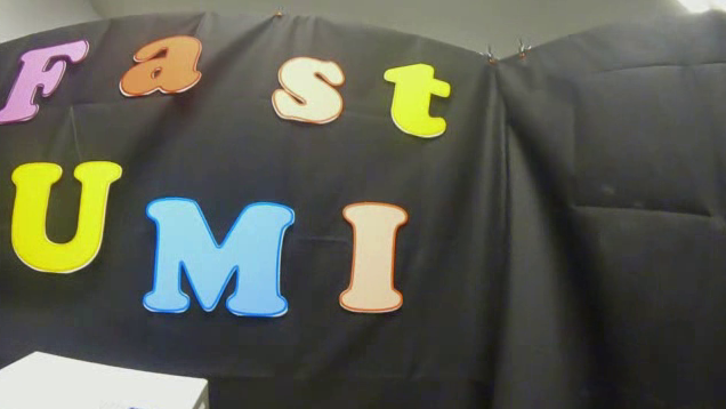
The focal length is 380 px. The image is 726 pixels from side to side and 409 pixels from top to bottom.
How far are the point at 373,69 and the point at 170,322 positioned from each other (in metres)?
0.914

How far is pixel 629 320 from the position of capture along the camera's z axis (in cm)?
55.6

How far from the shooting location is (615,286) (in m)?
0.605

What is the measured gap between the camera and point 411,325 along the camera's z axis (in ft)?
2.701

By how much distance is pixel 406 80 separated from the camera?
38.73 inches

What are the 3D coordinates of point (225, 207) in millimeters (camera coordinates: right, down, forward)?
(-315, -2, 808)

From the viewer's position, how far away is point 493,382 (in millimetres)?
755

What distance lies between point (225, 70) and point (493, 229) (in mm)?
831

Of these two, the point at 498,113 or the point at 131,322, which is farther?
the point at 498,113

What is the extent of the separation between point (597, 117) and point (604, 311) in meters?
0.490

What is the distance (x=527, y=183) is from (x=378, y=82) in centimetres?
49.0

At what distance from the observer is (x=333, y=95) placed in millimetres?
934

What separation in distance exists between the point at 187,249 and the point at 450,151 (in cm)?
71.2

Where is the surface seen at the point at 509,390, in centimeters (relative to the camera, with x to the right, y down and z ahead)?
(35.0, 45.3, 68.5)

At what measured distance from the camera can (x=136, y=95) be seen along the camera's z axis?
2.608 feet

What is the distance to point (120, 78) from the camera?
0.790m

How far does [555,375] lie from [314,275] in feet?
2.018

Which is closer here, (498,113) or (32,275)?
(32,275)

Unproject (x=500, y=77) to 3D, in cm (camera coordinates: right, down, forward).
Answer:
(41.6, -46.3, 101.4)

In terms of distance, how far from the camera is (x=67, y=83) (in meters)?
0.737

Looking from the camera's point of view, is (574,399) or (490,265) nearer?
(574,399)
